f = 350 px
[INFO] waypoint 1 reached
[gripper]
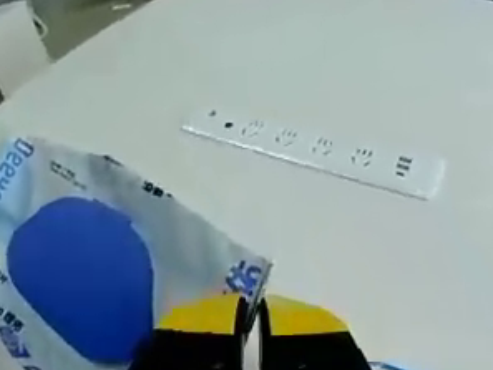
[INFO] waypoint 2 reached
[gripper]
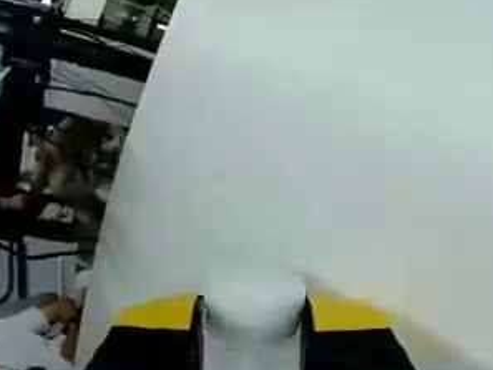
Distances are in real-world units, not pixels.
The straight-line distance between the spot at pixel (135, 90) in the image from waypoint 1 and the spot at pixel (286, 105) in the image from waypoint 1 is 9.2 inches.
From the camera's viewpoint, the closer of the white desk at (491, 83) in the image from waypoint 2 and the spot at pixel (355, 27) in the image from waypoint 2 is the white desk at (491, 83) in the image from waypoint 2.
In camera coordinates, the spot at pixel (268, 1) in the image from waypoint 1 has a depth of 26.2 inches.
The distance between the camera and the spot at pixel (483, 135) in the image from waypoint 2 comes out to 3.5 inches.
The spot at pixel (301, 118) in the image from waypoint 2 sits 5.9 inches from the camera.
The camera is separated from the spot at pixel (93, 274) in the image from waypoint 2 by 14.7 inches.
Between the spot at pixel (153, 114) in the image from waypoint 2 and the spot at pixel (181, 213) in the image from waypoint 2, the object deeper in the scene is the spot at pixel (153, 114) in the image from waypoint 2.
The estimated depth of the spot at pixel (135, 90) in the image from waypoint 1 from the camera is 19.3 inches.
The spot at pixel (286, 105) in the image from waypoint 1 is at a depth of 15.9 inches.
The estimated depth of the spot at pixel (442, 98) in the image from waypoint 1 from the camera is 14.5 inches.
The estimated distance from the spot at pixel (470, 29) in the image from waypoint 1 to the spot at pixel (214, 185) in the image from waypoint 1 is 20.4 inches.
